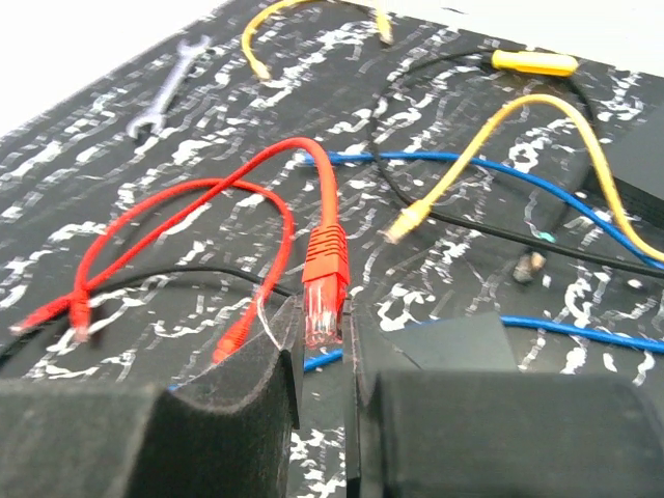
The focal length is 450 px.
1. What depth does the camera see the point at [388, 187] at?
That's 41.1 centimetres.
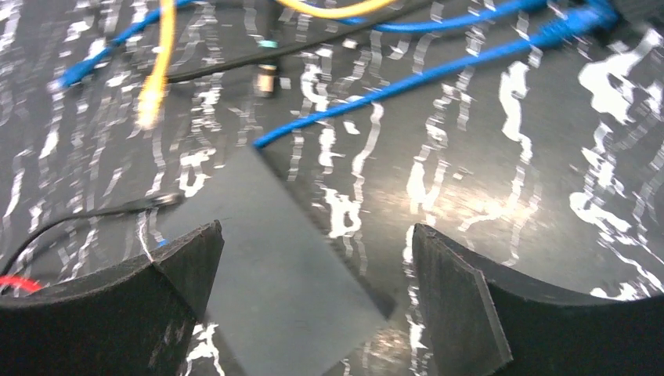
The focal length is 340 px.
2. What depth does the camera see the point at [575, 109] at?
That's 21.2 centimetres.
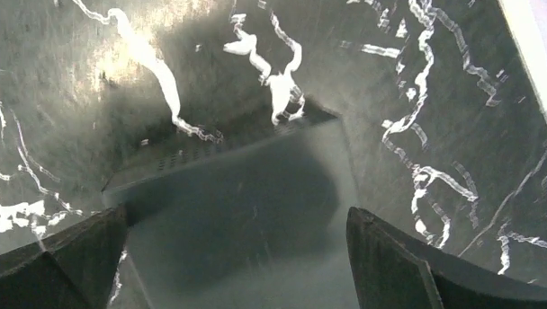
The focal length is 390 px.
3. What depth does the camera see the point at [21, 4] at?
That's 14.7 centimetres.
